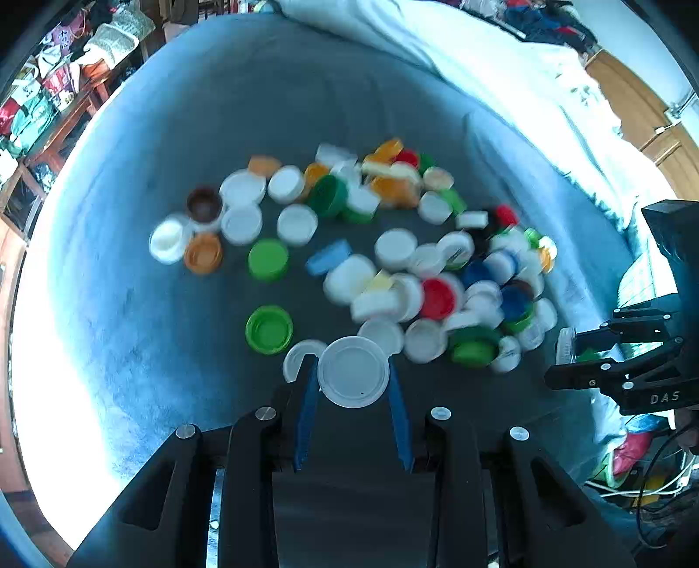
distance camera the bottle caps at 394,245
Answer in centimetres.

The depth is 18.4 cm.

distance camera the desk at 131,306
Answer in centimetres.

The depth is 14.3 cm.

distance camera the spot at 171,128
Answer in centimetres.

The depth is 19.6 cm.

distance camera the white lid at 352,371
Answer in centimetres.

The depth is 11.0 cm.

